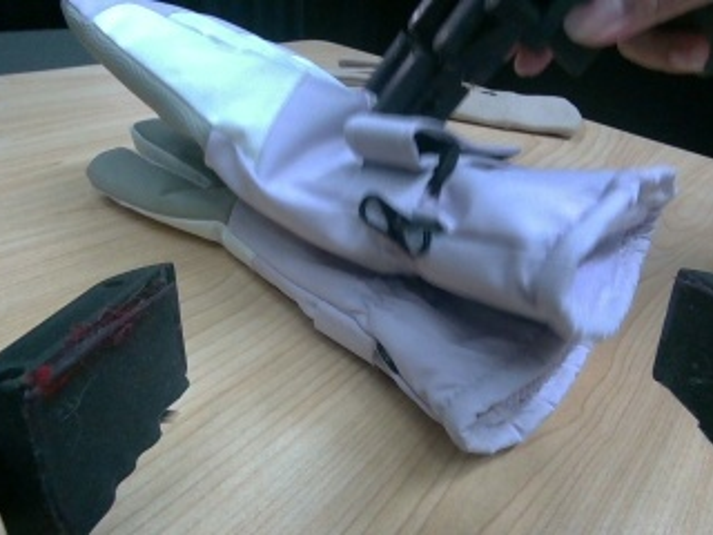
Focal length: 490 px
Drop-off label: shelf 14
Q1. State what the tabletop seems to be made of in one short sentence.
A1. The tabletop seems to be made of light wood or a wood-look laminate.

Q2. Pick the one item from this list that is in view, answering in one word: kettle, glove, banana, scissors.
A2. Glove

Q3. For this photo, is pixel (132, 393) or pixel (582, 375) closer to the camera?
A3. Pixel (132, 393).

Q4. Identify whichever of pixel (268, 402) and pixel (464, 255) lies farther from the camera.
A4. Pixel (268, 402).

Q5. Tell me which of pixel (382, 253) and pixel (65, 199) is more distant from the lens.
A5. Pixel (65, 199).

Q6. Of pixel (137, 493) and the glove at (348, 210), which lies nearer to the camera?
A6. Pixel (137, 493).

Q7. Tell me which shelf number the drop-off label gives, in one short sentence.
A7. The drop-off label gives shelf 14.

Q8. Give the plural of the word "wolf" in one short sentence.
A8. The plural of "wolf" is "wolves".

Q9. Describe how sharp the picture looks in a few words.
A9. Somewhat blurry and soft

